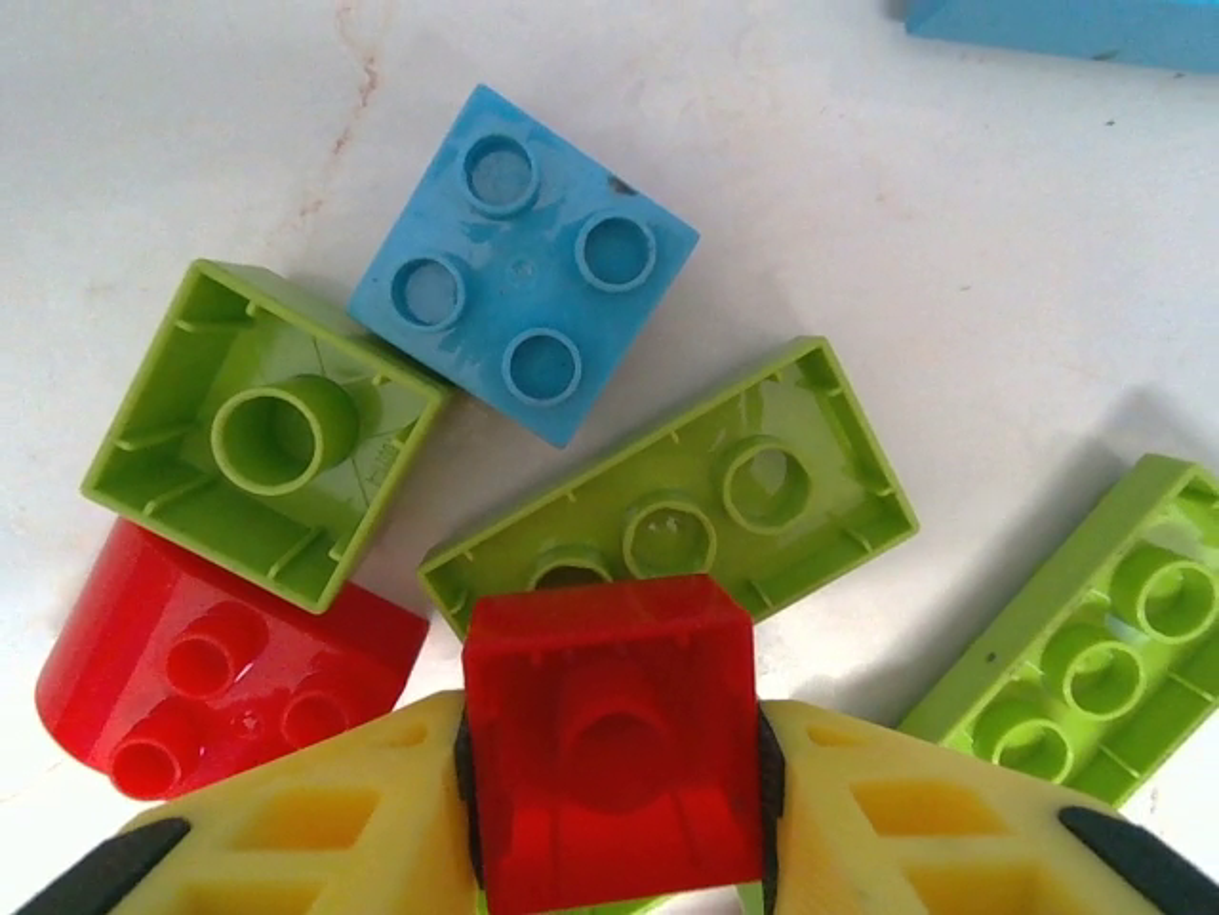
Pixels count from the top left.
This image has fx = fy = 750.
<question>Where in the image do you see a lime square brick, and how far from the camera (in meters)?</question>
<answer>column 263, row 429, 0.095 m</answer>
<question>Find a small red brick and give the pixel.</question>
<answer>column 610, row 725</answer>
